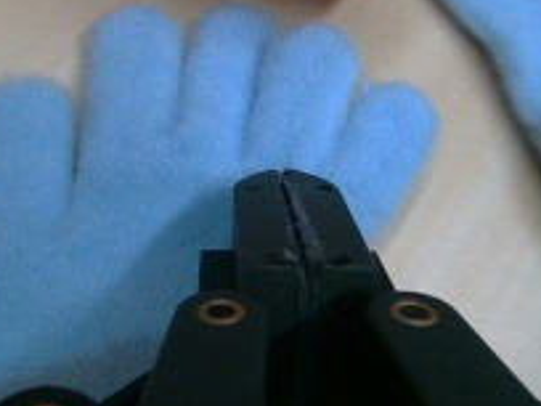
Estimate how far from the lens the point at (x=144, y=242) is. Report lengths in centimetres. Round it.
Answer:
The camera is 11cm from the point at (x=144, y=242).
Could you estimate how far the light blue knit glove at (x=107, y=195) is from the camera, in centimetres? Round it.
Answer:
It's about 11cm away.
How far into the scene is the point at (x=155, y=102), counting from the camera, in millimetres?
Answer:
I'd estimate 120mm.
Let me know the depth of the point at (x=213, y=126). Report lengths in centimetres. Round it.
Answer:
Estimated at 12cm.
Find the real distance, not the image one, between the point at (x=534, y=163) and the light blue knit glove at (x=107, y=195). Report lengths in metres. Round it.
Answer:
approx 0.10m
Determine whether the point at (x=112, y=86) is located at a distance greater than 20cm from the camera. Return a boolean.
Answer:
false
